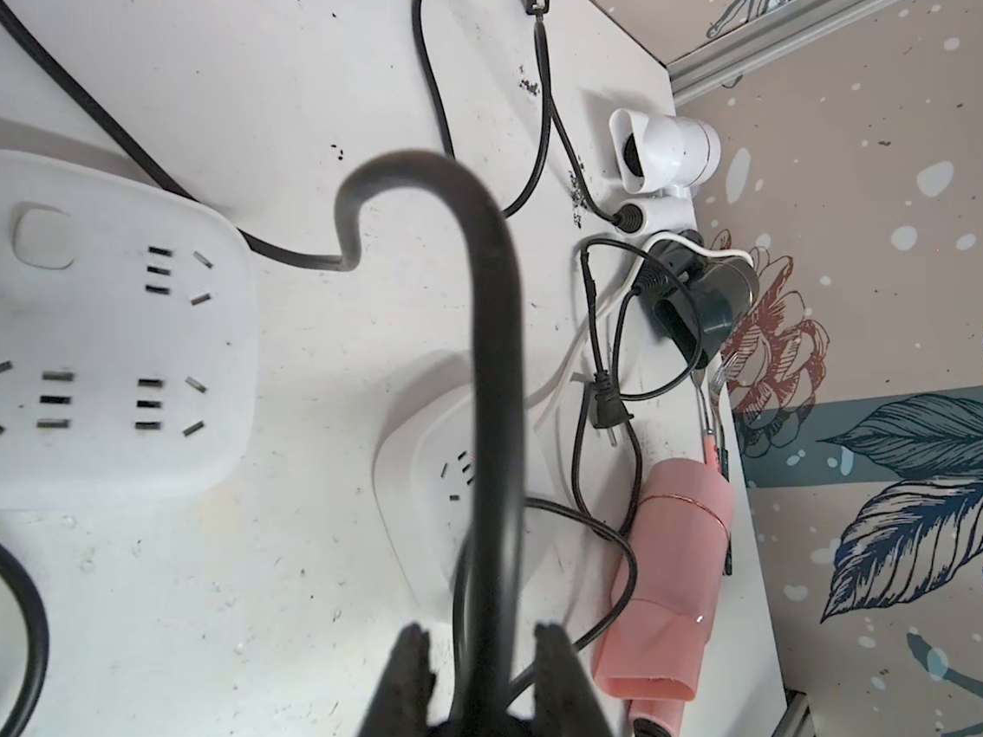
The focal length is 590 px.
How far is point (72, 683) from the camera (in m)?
0.180
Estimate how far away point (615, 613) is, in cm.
35.5
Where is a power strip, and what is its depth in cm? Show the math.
Location: (55, 326)
Endpoints: (52, 510), (80, 165)
Size in the image = sqrt((80 - 52)**2 + (510 - 165)**2) = 346 px
Actual size ~ 9.7 cm
Distance = focal length * actual size / size in the image = 590 * 9.7 / 346 = 16.5 cm
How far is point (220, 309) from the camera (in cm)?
20.8
